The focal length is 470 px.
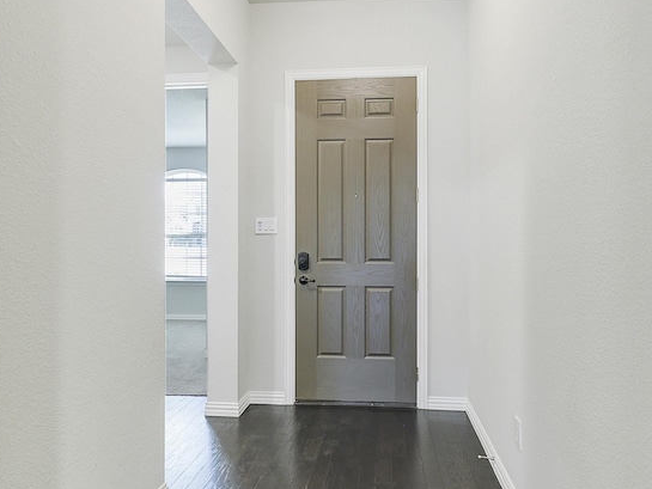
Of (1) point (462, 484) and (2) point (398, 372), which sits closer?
(1) point (462, 484)

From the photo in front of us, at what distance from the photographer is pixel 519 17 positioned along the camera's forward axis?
1801 millimetres

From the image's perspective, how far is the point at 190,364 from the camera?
4.27 metres

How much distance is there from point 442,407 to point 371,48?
2.39 meters

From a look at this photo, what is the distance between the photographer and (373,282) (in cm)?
313

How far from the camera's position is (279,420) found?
2.90m

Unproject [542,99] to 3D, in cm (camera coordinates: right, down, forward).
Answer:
(73, -49, 155)

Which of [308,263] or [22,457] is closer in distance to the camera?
[22,457]

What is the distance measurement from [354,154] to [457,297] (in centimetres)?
115

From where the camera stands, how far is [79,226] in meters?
1.44

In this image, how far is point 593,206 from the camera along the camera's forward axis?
116 centimetres

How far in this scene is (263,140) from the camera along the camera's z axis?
318 centimetres

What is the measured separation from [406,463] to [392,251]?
4.24 ft

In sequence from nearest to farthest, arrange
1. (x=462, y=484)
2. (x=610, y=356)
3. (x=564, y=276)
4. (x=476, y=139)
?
(x=610, y=356)
(x=564, y=276)
(x=462, y=484)
(x=476, y=139)

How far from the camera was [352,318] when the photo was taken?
315cm

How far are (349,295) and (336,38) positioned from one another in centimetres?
172

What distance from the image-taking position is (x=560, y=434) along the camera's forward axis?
1397 millimetres

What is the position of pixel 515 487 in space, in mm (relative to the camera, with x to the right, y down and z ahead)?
(759, 973, 1885)

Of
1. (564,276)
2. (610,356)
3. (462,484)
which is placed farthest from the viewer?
(462,484)

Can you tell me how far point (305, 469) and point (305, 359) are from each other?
3.20 feet

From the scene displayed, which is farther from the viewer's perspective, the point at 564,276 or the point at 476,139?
the point at 476,139

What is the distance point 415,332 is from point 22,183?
7.96ft

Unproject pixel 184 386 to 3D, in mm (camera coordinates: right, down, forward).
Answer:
(-1046, 1057, 3584)
